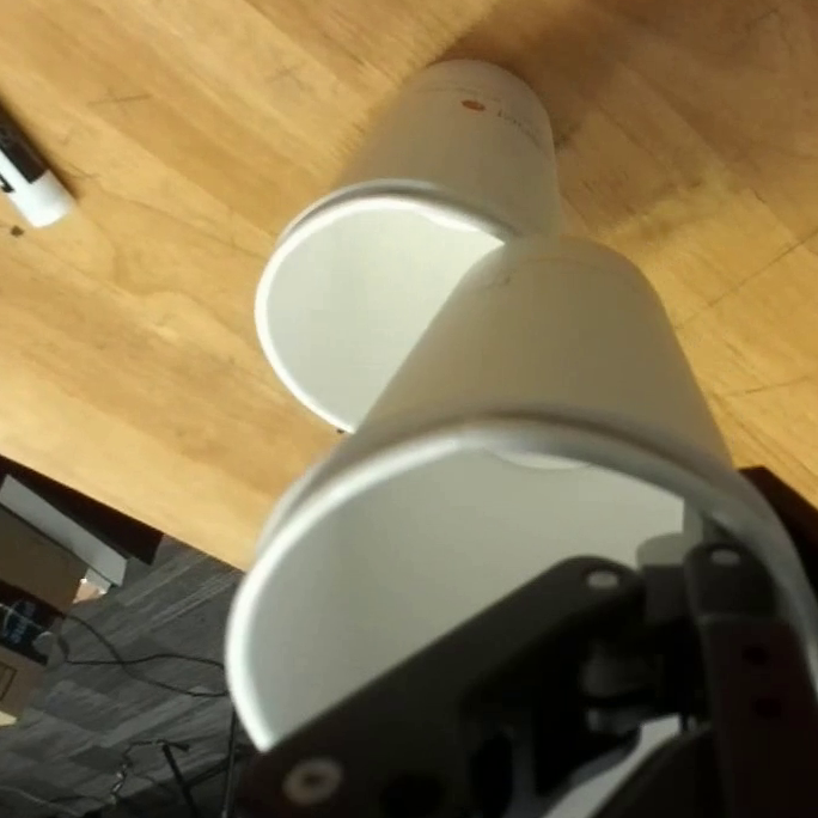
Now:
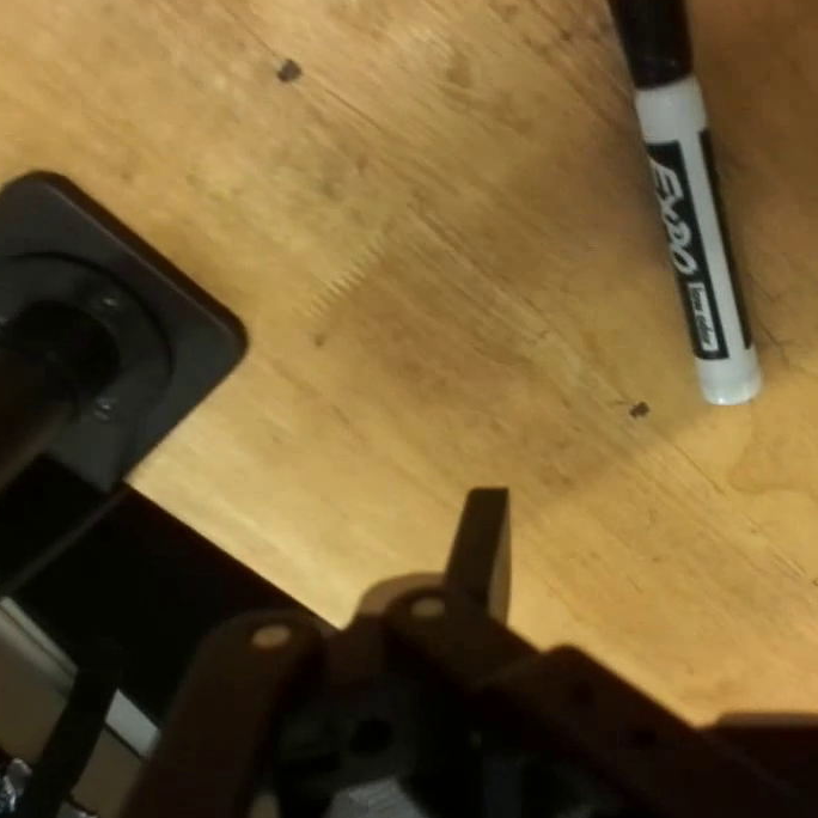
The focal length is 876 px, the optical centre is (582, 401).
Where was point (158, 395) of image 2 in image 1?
out of view
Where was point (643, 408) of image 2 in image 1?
[18, 229]
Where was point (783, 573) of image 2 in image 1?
[203, 356]
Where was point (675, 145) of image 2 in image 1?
out of view
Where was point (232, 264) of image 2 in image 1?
out of view
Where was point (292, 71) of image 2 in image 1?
out of view
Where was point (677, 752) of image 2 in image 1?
on the gripper
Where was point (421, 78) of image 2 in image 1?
out of view
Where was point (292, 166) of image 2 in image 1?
out of view
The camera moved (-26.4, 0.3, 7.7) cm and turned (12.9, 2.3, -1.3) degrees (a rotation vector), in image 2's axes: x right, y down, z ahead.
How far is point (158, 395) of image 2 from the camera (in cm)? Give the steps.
Match in image 1: out of view, so can't triangulate
Depth by eye: about 26.8 cm
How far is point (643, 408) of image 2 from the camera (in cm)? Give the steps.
Match in image 1: (18, 229)
Lens distortion: small
Without the rotation = (18, 229) rotated by (-12.9, -2.3, 1.3) degrees = (-19, 413)
Parallax in x = -19 - 643 = -662 px
Pixels from centre = -19 - 582 = -601 px
Depth = (focal length * move right - pixels from centre * move ahead) / parallax = (876 * (-26.4) - (-601) * 7.7) / (-662) = (-23126.4 - (-4627.7)) / (-662) = -18498.7 / (-662) = 27.9 cm
